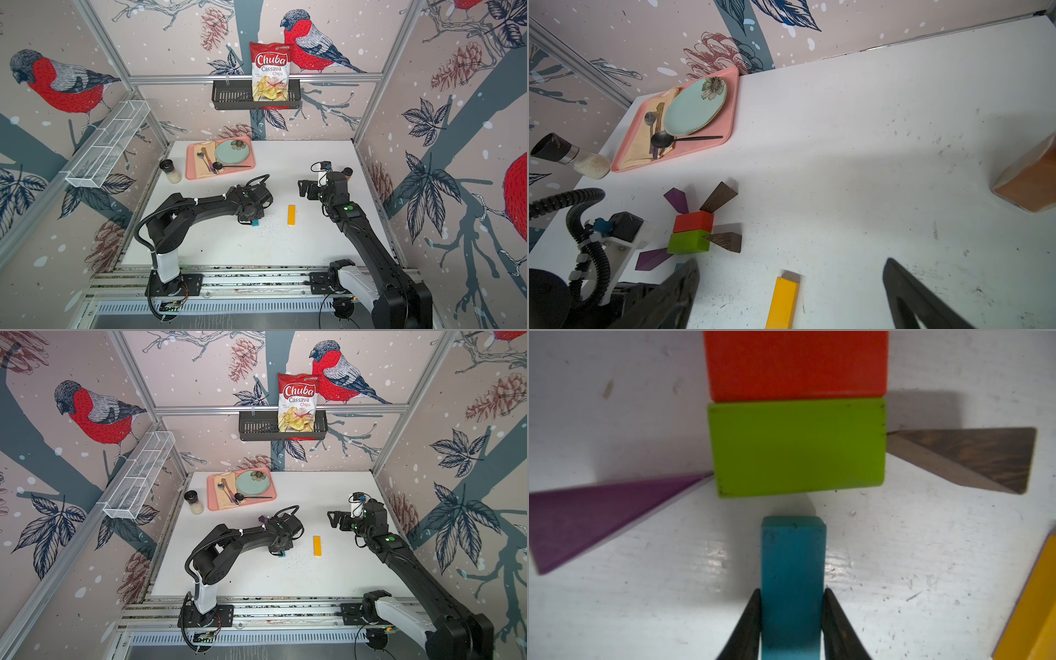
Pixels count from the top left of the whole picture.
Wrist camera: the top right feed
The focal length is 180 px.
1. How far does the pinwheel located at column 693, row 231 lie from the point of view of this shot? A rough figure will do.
It's roughly 31 centimetres from the lens.
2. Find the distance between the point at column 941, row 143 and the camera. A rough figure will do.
Approximately 28 centimetres.
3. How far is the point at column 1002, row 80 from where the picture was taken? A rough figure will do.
The depth is 30 centimetres.
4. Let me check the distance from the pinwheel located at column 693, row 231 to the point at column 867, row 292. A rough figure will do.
Around 27 centimetres.
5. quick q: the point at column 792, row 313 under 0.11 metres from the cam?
No
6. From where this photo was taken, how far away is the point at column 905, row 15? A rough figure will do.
It's 39 centimetres away.
